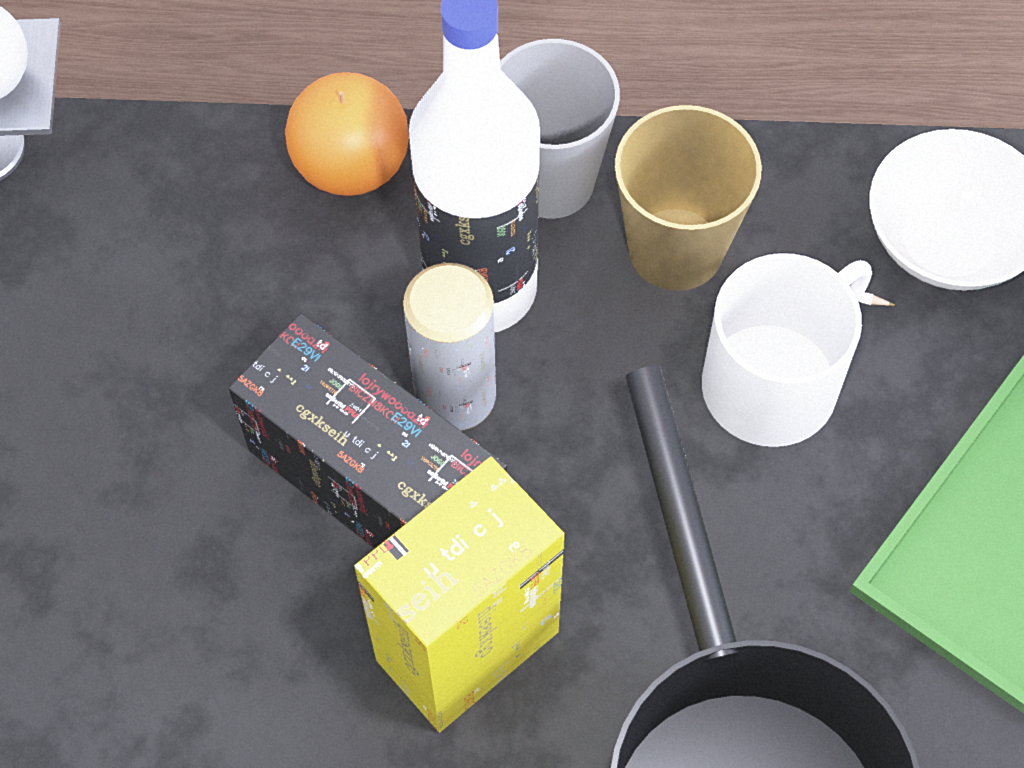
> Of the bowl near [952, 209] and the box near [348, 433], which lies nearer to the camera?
box
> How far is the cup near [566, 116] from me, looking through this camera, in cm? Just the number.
126.1
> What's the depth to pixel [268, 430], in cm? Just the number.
112.1
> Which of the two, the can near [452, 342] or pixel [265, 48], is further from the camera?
pixel [265, 48]
